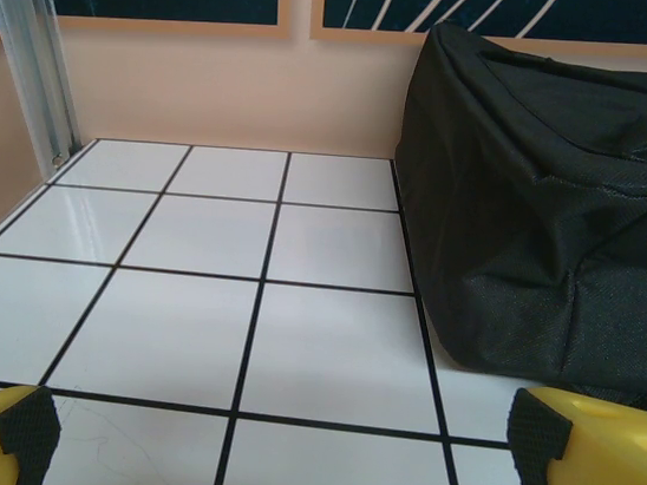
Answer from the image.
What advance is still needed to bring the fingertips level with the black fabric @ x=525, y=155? 11.3 centimeters along the approach axis.
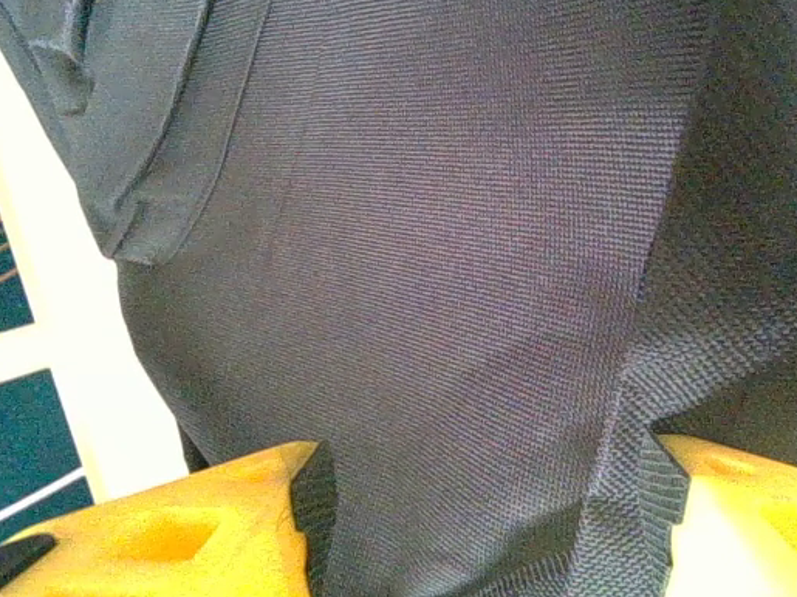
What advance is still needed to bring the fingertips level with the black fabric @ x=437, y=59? 9.8 centimeters along the approach axis.
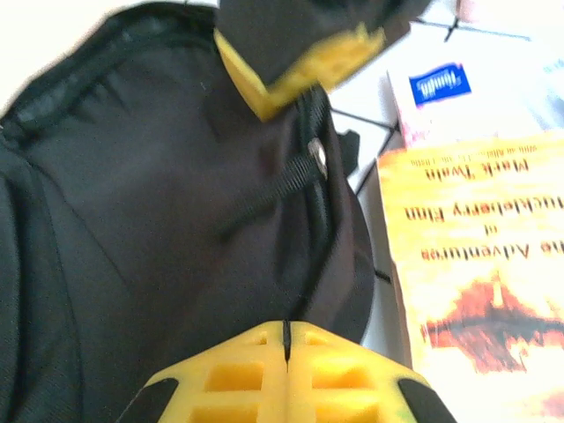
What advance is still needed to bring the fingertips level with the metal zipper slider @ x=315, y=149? 6.0 centimeters along the approach axis.
